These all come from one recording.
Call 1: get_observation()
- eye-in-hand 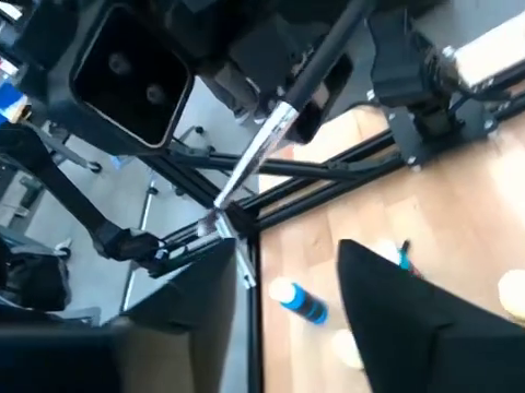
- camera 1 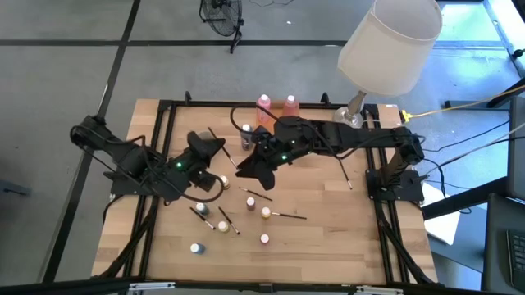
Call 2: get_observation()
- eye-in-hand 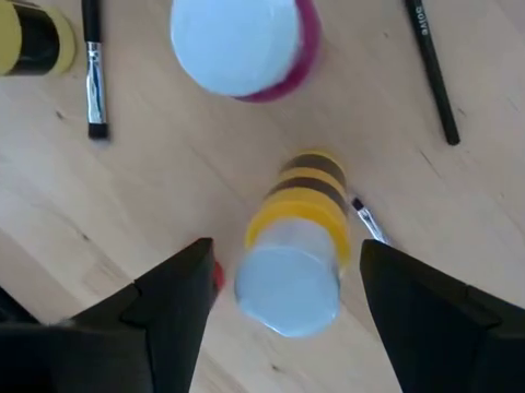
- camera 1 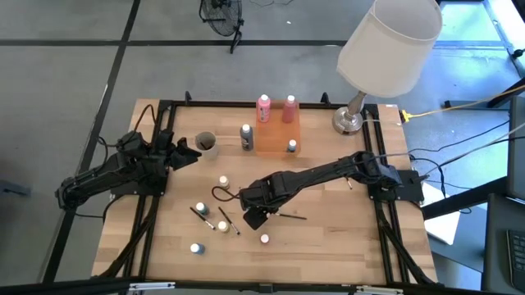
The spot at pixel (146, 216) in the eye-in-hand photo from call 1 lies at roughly 2.794 meters from the camera.
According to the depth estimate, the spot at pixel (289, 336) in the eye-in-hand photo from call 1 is 0.520 meters from the camera.
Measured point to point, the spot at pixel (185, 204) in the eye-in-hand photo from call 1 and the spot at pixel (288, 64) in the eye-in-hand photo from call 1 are 2.458 meters apart.
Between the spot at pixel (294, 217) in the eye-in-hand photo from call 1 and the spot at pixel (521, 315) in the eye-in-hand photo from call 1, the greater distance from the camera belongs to the spot at pixel (294, 217) in the eye-in-hand photo from call 1.
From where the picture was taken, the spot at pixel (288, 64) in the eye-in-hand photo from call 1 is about 0.137 meters away.
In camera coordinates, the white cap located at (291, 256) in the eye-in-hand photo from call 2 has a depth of 0.088 meters.
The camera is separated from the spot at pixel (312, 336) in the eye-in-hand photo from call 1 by 0.497 meters.
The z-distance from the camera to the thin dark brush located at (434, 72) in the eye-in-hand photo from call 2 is 0.151 meters.
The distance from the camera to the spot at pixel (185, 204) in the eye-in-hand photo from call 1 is 2.528 meters.
